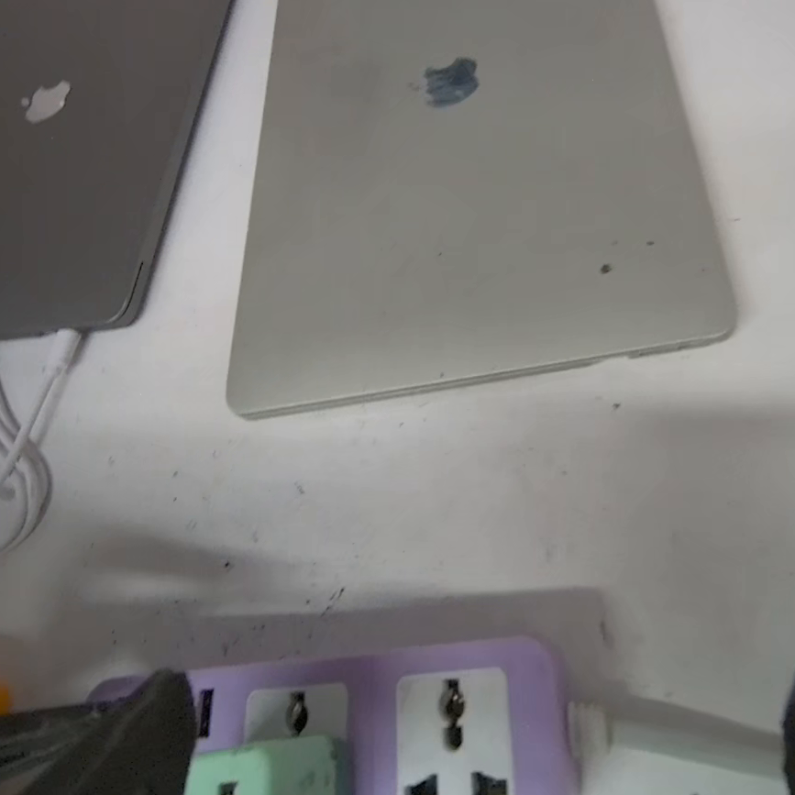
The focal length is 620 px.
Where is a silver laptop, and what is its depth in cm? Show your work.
Location: (480, 233)
Edge pixels: (253, 196), (679, 92)
Size in pixels = √((679 - 253)² + (196 - 92)²) = 439 px
True size ≈ 21.2 cm
Depth = focal length × true size / size in pixels = 620 × 21.2 / 439 = 29.9 cm
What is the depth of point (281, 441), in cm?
26.6
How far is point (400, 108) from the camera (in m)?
0.316
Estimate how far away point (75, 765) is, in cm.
7.4
